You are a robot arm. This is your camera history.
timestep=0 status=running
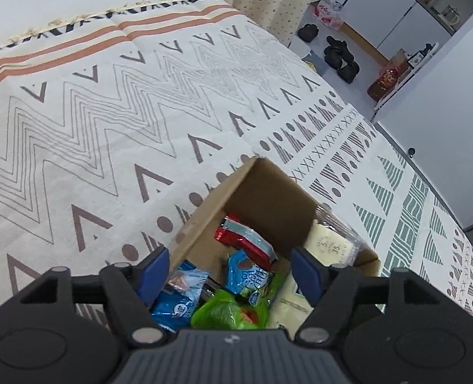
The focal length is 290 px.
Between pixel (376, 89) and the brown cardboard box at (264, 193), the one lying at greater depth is pixel (376, 89).
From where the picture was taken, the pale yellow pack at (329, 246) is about twenty-two centimetres away.
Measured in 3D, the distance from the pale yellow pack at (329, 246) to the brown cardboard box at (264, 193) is seven centimetres.
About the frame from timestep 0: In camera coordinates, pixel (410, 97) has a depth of one hundred twenty-five centimetres.
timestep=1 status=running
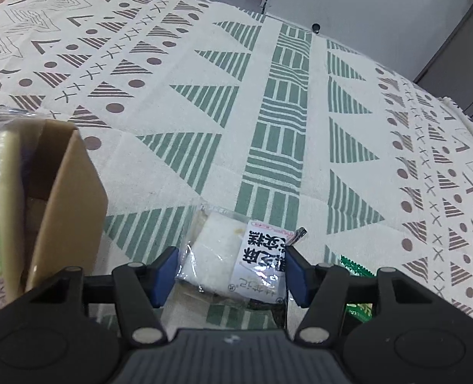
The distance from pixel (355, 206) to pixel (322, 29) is one hundred thirty-five centimetres.
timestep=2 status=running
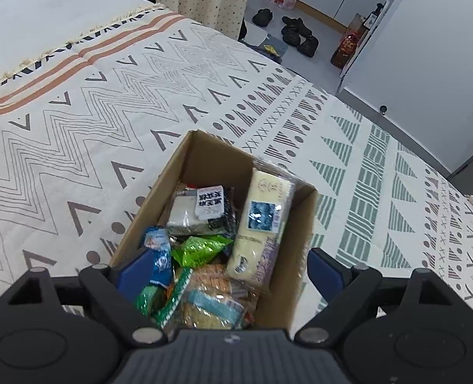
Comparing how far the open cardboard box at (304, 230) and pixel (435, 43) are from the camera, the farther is pixel (435, 43).
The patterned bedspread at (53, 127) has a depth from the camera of thirty-five centimetres.
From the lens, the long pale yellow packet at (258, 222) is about twenty-eight centimetres away.
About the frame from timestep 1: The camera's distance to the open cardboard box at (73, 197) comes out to eleven centimetres.
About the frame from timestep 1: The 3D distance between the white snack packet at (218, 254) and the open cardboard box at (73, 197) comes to eight centimetres.
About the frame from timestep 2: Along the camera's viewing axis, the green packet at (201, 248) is twenty-seven centimetres out.
